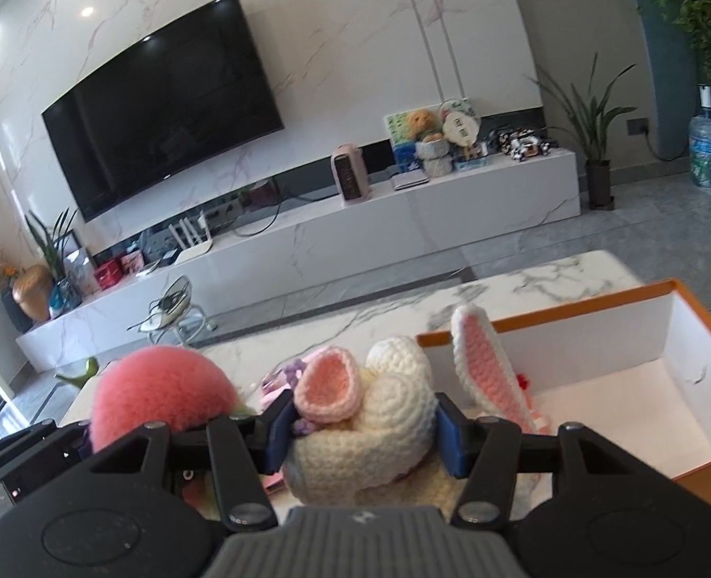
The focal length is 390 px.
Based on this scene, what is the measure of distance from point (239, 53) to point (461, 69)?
0.974 m

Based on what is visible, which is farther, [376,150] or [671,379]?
[376,150]

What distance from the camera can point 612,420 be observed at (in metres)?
0.325

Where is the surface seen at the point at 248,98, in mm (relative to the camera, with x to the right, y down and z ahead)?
(-461, -816, 1489)

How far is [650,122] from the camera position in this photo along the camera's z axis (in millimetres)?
1560

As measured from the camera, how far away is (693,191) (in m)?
1.448

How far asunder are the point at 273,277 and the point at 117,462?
5.522 ft

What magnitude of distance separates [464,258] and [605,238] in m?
0.617

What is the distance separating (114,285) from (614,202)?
103.06 inches

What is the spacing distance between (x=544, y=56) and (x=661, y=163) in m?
0.956

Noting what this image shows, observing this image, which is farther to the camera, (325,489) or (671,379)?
(671,379)

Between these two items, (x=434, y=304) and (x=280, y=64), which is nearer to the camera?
(x=434, y=304)

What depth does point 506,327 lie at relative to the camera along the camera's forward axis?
0.355 m

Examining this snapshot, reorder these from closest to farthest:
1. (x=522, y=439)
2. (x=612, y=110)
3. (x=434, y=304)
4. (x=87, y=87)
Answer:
1. (x=522, y=439)
2. (x=434, y=304)
3. (x=612, y=110)
4. (x=87, y=87)

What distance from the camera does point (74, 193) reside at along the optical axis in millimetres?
1645

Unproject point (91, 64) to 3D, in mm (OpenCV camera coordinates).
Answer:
(-1356, -1167, 1411)

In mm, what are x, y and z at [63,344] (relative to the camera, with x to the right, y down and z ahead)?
(-1838, 322, 1927)

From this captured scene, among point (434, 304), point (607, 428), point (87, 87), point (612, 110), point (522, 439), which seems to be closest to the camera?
point (522, 439)

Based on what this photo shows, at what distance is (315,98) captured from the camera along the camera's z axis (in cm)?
159.2

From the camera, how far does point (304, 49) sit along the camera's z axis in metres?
1.480

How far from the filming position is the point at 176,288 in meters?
1.569

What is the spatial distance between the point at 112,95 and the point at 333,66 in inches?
41.67

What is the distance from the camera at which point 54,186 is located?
1692 mm
